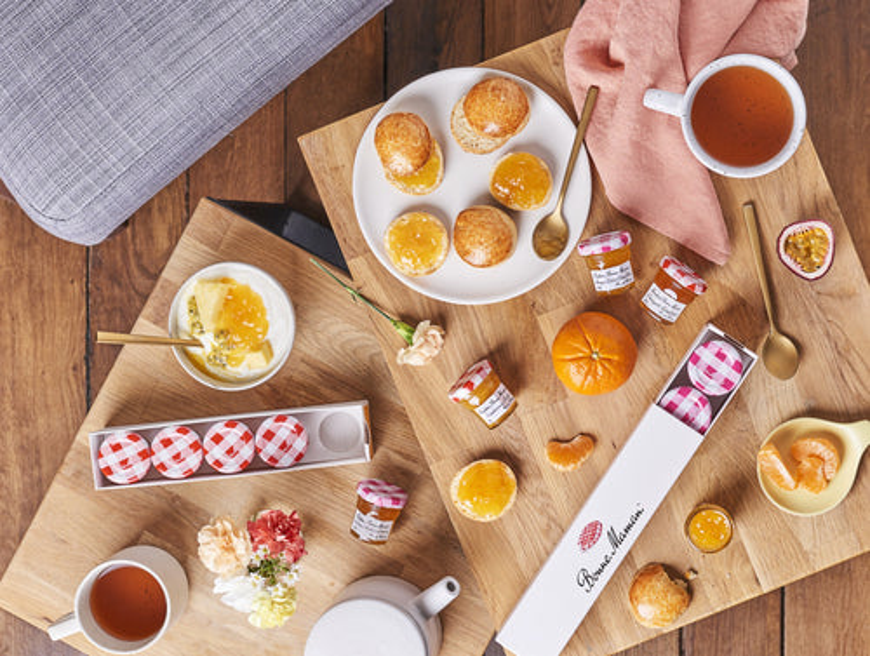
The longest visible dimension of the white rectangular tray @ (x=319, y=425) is 9.6 inches.
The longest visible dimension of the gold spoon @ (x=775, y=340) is 5.8 inches.
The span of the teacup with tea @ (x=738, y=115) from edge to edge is 3.6 inches.
